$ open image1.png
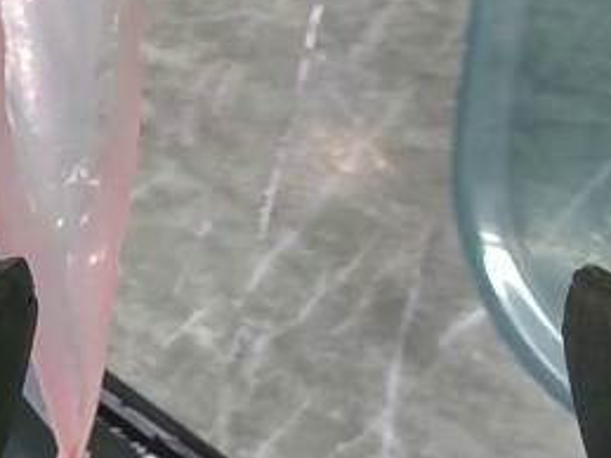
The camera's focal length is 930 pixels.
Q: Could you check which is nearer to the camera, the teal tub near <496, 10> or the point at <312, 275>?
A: teal tub near <496, 10>
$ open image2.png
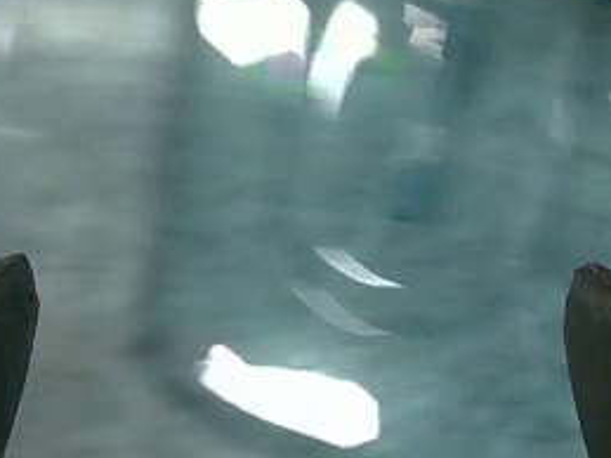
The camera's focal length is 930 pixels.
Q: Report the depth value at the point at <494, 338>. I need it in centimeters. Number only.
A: 30.9
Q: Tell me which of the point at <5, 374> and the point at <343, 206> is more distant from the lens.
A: point at <343, 206>
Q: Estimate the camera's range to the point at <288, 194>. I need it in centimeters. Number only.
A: 32.0
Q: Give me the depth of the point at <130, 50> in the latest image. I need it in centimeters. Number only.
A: 32.8
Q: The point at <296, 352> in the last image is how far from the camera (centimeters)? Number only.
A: 32.8
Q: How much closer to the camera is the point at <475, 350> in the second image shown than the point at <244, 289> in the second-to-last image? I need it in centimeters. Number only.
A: 11.3
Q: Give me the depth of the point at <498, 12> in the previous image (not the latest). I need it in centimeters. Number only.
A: 25.3
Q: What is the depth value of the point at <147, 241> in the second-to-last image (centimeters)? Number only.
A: 45.8
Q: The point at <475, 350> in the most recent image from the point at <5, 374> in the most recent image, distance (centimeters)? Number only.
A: 19.8
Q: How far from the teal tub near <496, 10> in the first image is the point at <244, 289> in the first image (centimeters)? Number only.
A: 20.9
